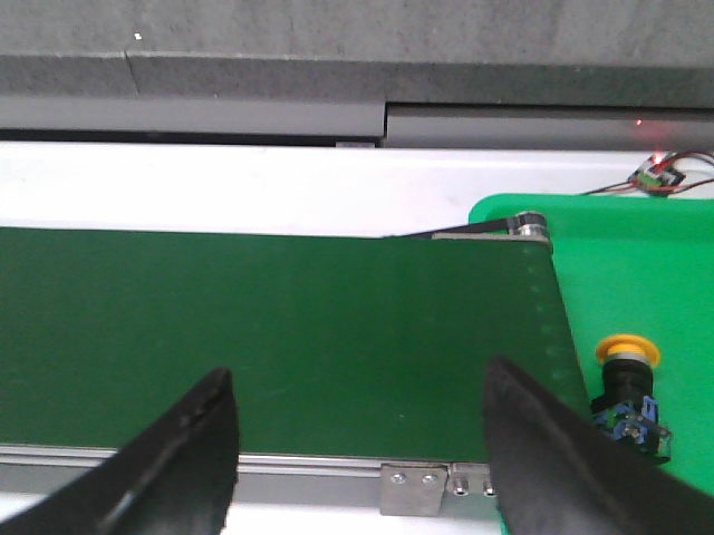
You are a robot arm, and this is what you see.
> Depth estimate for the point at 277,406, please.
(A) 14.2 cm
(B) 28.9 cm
B
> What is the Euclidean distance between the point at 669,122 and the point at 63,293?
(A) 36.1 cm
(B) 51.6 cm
B
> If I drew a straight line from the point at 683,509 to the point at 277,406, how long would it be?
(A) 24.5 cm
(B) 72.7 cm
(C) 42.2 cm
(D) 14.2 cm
A
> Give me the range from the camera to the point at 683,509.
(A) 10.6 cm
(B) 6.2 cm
B
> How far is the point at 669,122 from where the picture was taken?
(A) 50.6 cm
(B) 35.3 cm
A
